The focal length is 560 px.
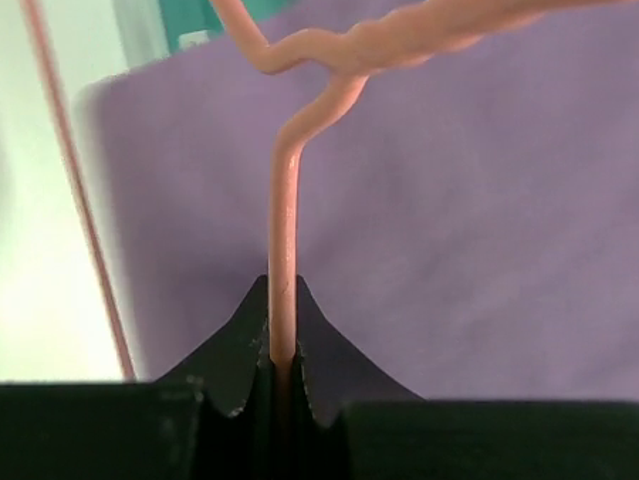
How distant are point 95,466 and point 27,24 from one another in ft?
1.38

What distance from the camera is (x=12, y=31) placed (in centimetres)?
35.8

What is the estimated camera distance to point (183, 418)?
0.115 ft

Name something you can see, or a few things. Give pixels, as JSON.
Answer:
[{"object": "hanger wire", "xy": [284, 217]}]

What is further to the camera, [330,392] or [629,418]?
[330,392]

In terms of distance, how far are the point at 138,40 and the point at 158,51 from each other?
0.072 feet

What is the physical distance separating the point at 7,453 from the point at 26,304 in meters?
0.40

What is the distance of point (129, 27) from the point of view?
0.44m

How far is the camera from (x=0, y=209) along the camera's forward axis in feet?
1.19

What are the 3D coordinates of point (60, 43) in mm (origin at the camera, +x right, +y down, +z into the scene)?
(-191, -145, 389)

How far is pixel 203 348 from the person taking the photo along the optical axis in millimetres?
94

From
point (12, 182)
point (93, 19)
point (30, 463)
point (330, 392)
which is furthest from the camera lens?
point (93, 19)

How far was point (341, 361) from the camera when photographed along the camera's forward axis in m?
0.09

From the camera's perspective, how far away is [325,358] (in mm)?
91

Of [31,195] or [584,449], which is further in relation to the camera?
[31,195]

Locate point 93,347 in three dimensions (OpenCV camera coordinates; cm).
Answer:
(-18.0, 8.5, 43.0)

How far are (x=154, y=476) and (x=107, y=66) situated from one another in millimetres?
450

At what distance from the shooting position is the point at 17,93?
36.5cm
